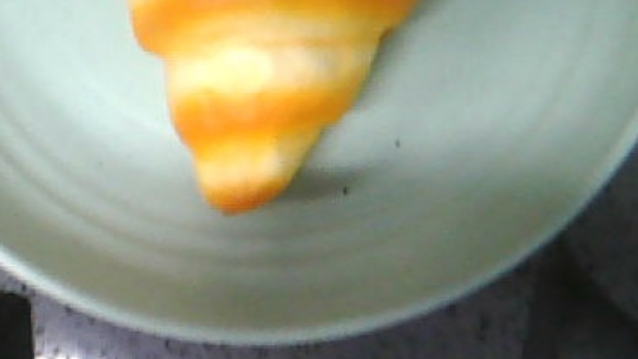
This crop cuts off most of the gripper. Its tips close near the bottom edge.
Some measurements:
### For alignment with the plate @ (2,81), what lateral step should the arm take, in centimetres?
6.5 cm to the left

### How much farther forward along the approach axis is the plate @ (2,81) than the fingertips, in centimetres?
9.4 cm

